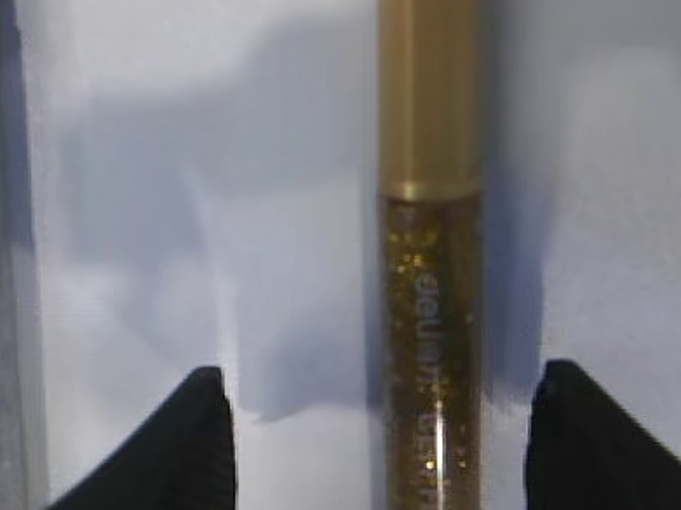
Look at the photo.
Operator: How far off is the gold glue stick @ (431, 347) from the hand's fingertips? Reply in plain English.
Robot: The gap from the gripper tips to the gold glue stick @ (431, 347) is around 1.2 cm.
